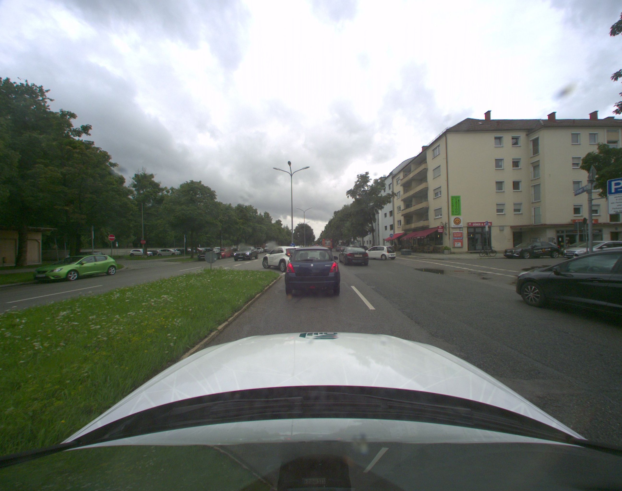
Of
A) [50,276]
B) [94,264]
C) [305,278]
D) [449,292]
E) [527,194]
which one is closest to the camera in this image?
[305,278]

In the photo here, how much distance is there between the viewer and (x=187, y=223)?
102 feet

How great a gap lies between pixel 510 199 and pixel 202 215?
128 ft

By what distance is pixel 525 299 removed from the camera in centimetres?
600

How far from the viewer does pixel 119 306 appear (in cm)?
452

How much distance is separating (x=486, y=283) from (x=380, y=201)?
25.0 m

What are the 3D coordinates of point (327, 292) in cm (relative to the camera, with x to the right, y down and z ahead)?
(37, 146, 714)

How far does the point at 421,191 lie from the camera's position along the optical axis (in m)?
34.9

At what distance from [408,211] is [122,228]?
48091 mm

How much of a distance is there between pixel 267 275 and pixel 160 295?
13.4 feet

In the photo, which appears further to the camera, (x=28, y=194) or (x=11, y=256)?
(x=11, y=256)

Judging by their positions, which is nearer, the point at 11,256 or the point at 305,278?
the point at 305,278

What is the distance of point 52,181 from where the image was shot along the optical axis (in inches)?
626

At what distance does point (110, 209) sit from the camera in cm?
1692

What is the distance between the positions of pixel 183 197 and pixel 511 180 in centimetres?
4219

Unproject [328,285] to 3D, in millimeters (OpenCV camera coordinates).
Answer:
(381, 1199, 6775)

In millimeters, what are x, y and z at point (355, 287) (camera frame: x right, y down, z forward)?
(1467, 1534, 8428)

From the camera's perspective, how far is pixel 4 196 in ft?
39.5

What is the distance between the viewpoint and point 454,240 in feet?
91.9

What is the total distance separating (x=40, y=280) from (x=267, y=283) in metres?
13.8

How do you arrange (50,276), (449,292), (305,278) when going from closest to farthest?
(305,278) → (449,292) → (50,276)

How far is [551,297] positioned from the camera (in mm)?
5356

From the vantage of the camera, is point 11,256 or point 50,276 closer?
point 50,276
